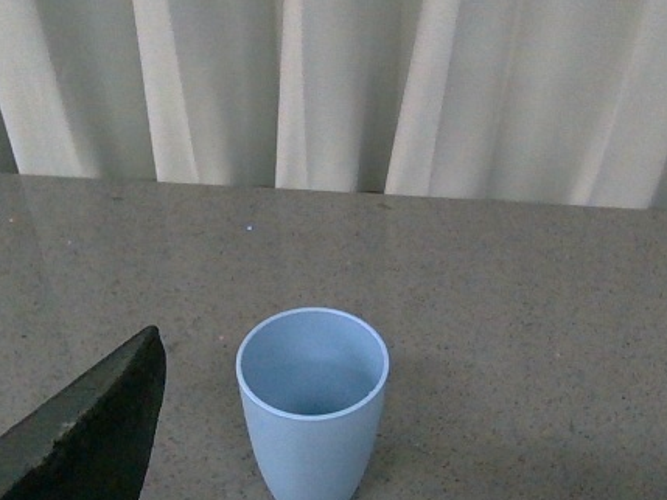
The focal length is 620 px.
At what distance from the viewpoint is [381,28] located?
57.5 cm

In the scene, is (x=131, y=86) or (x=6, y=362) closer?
(x=6, y=362)

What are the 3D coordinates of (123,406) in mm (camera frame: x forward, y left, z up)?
(86, 28, -21)

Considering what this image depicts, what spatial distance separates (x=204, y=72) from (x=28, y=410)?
335 mm

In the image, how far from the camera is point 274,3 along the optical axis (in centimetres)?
57.1

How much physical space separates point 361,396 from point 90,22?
465 mm

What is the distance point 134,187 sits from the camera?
0.684 metres

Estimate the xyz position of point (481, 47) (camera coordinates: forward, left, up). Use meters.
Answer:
(0.562, -0.137, 0.189)

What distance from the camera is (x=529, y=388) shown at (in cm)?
44.8

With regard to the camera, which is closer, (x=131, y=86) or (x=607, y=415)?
(x=607, y=415)

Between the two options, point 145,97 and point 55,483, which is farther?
point 145,97

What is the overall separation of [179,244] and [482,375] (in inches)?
12.02

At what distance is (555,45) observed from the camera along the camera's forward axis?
570mm

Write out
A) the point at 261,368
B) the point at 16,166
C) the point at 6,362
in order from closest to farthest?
the point at 261,368
the point at 6,362
the point at 16,166

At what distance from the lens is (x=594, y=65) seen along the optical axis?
58.2 centimetres

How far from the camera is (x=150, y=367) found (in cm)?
9.5

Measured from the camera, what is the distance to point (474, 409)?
1.421 ft

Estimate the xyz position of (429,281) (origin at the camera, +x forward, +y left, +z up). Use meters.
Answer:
(0.548, -0.085, -0.028)

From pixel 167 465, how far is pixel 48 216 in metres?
0.344

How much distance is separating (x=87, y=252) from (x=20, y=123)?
18.6cm

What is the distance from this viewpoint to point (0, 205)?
65.1 cm

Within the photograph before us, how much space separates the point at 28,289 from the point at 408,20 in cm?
41.2

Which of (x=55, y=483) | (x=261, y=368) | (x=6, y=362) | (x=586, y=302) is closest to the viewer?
(x=55, y=483)
